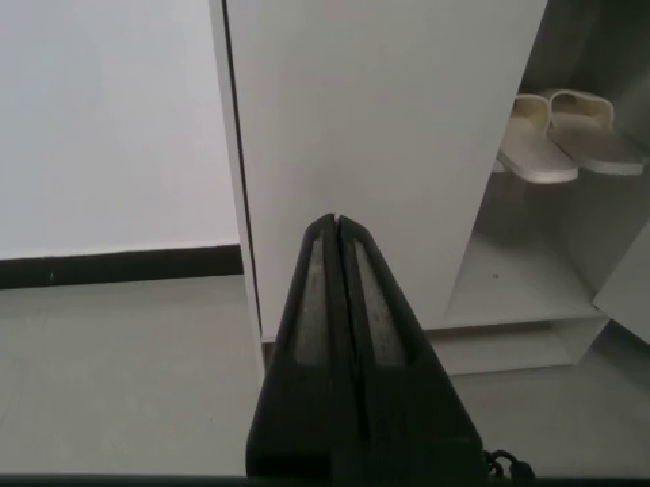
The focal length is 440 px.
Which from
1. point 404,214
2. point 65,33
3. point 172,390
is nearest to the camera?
point 404,214

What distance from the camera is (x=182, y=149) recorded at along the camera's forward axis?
2.513 feet

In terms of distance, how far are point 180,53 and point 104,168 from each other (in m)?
0.254

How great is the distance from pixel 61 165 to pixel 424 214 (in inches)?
24.68

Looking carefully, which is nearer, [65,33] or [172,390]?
[65,33]

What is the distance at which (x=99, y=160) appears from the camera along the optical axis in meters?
0.756

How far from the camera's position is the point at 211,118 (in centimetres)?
73.5

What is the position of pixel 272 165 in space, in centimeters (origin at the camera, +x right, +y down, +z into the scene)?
(-5.5, -8.0, 45.5)

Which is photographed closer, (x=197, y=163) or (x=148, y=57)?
(x=148, y=57)

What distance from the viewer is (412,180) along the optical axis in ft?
1.641

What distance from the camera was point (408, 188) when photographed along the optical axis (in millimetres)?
507

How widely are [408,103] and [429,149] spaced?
0.062m

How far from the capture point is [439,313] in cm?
67.4

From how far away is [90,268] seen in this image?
0.891 metres

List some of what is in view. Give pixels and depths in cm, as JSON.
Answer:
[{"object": "grey floor", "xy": [72, 353], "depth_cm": 80.4}, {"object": "cream-coloured slippers", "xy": [573, 133], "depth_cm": 63.5}]

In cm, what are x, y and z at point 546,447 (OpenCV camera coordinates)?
(36.4, 33.7, 74.5)

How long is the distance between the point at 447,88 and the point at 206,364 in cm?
62.4

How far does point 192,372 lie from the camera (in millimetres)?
790
